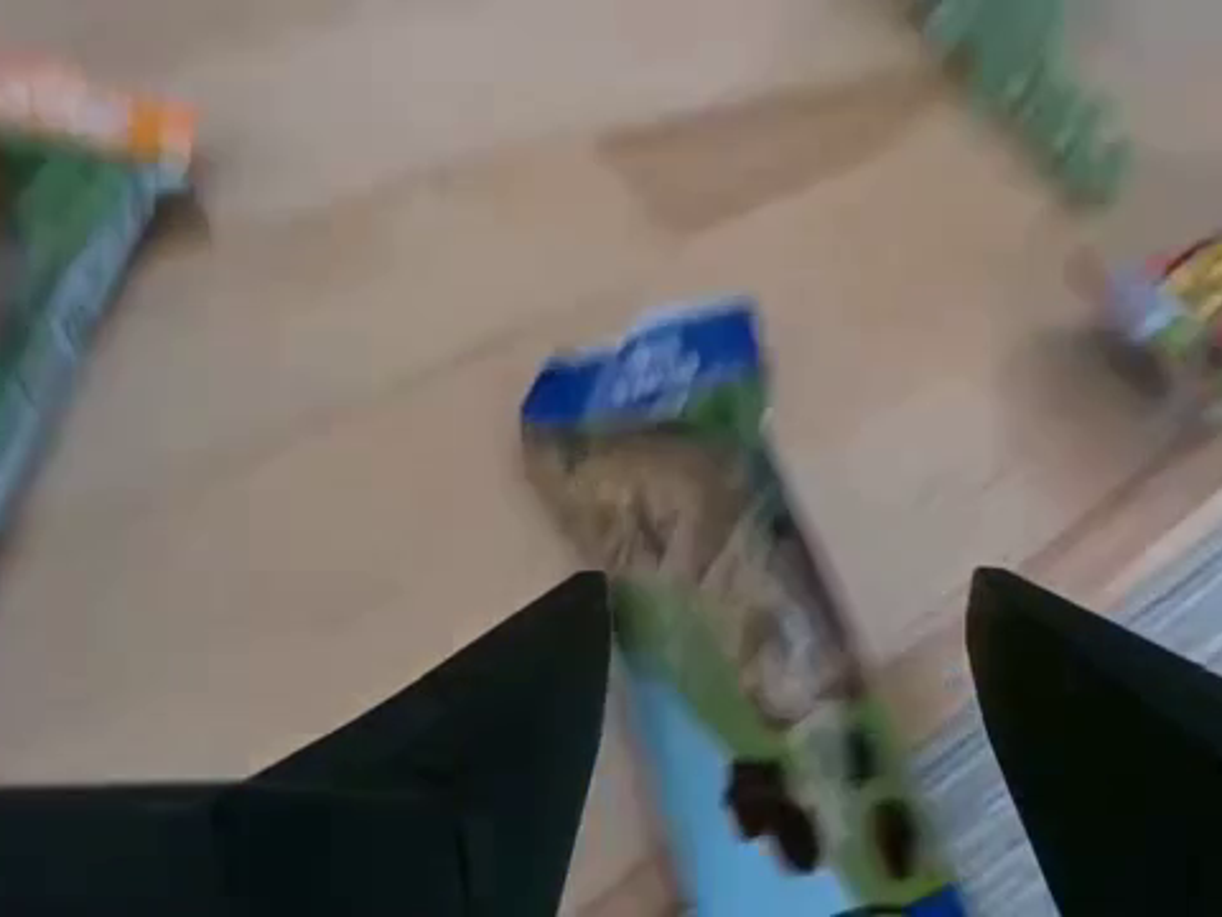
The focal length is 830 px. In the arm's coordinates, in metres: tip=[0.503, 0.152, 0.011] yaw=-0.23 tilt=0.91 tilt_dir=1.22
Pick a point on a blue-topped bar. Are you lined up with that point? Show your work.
Blue-topped bar: pixel (698, 551)
Where the gripper would land if lowered straight down: (772, 634)
Gap right in the image ≈ -0.012 m
Gap up in the image ≈ 0.012 m
Image right, in the arm's axes = (cos(yaw), sin(yaw)) = (cos(-0.23), sin(-0.23)) = (0.974, -0.228)
Image up, in the arm's axes = (-sin(yaw), cos(yaw)) = (0.228, 0.974)
Move = gap right × image right + gap up × image up = -0.012 × (0.974, -0.228) + 0.012 × (0.228, 0.974) = (-0.009, 0.014) m
Goal = tip + move = (0.503, 0.152) + (-0.009, 0.014) = (0.494, 0.166) m
Distance to move = √((-0.009)² + 0.014²) = 0.017 m
Lined up (within 0.02 m)? 0.017 < 0.02, so yes
